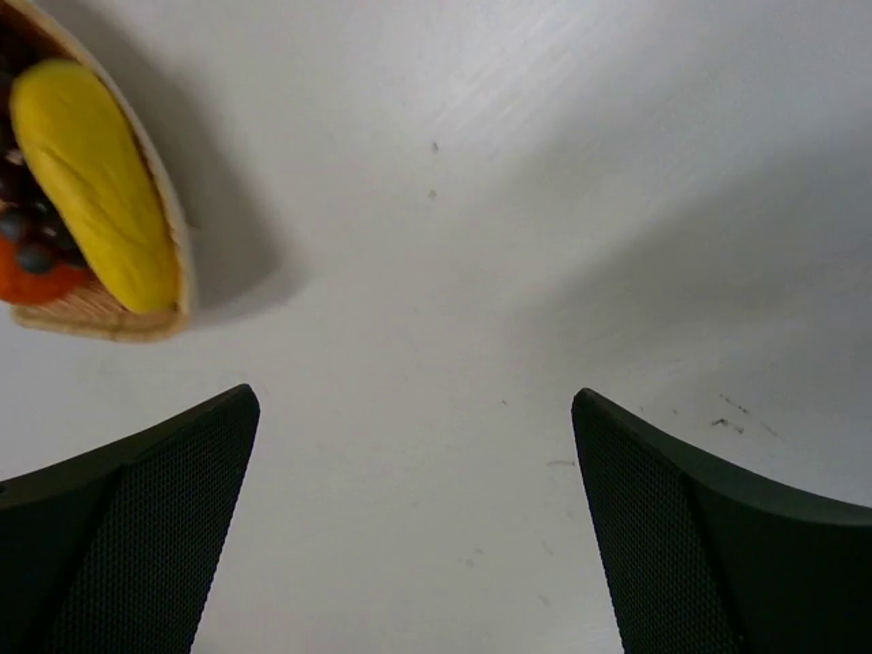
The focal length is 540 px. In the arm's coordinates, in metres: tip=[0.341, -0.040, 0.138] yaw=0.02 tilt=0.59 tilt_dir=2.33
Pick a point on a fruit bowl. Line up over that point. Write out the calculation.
Fruit bowl: at (86, 312)
Spot straight below the gripper: (532, 266)
Offset right in the image ≈ -0.286 m
Offset up in the image ≈ -0.062 m
Image right, in the arm's axes = (cos(yaw), sin(yaw)) = (cos(0.02), sin(0.02)) = (1.000, 0.020)
Image up, in the arm's axes = (-sin(yaw), cos(yaw)) = (-0.020, 1.000)
Move = offset right × image right + offset up × image up = -0.286 × (1.000, 0.020) + (-0.062) × (-0.020, 1.000) = (-0.285, -0.068) m
Goal = tip + move = (0.341, -0.040) + (-0.285, -0.068) = (0.056, -0.108) m
Distance to move = √((-0.285)² + (-0.068)²) = 0.293 m
Lined up before moving (within 0.02 m)? 0.293 ≥ 0.02, so no
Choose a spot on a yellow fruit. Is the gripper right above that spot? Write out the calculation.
Yellow fruit: at (74, 135)
Spot straight below the gripper: (532, 266)
Offset right in the image ≈ -0.196 m
Offset up in the image ≈ 0.055 m
Image right, in the arm's axes = (cos(yaw), sin(yaw)) = (cos(0.02), sin(0.02)) = (1.000, 0.020)
Image up, in the arm's axes = (-sin(yaw), cos(yaw)) = (-0.020, 1.000)
Move = offset right × image right + offset up × image up = -0.196 × (1.000, 0.020) + 0.055 × (-0.020, 1.000) = (-0.197, 0.051) m
Goal = tip + move = (0.341, -0.040) + (-0.197, 0.051) = (0.144, 0.011) m
Distance to move = √((-0.197)² + 0.051²) = 0.203 m
Lined up (within 0.02 m)? 0.203 ≥ 0.02, so no
